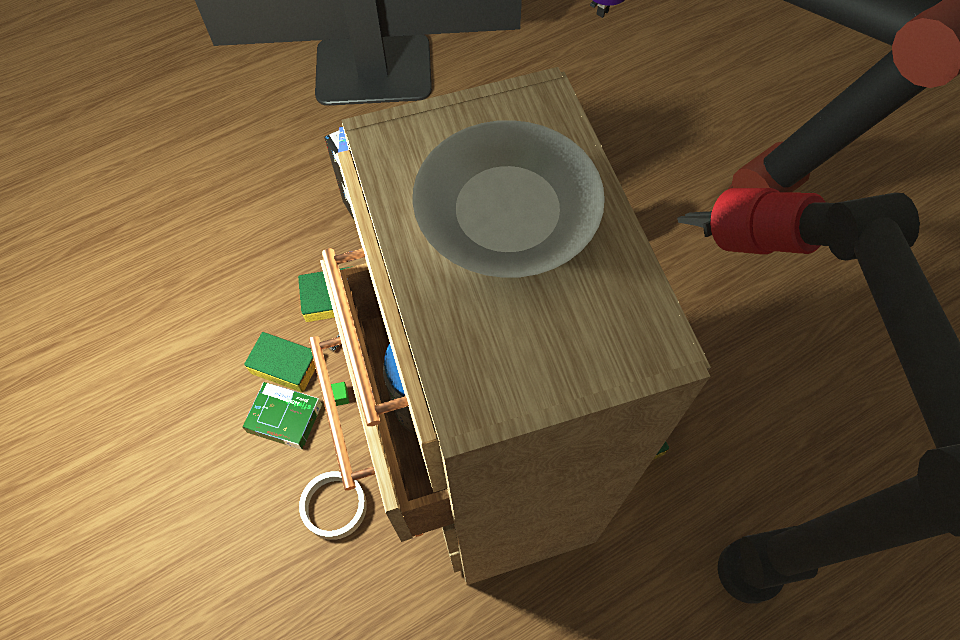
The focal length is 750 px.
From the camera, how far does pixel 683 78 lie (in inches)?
56.79

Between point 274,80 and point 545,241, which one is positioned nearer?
point 545,241

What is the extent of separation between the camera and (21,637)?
1006mm

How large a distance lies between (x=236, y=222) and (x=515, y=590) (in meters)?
0.764

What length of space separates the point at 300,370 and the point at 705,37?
3.346ft

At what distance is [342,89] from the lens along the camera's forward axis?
4.672 ft

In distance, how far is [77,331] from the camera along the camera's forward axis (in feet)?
3.971

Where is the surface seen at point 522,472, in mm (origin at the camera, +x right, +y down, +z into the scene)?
(33, 118, 584)

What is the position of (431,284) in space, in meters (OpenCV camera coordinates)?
(-0.035, -0.026, 0.549)

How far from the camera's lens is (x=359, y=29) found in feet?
4.365

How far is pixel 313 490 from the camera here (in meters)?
1.083

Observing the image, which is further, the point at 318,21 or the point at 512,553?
the point at 318,21

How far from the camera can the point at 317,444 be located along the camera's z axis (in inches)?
44.20

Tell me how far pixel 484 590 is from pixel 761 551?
36.6 centimetres

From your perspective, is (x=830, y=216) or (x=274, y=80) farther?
(x=274, y=80)

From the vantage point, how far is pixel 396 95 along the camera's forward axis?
55.75 inches

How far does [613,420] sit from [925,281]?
372mm

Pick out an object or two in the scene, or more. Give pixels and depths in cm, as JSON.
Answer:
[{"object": "sponge", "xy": [281, 362], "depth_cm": 114.4}]
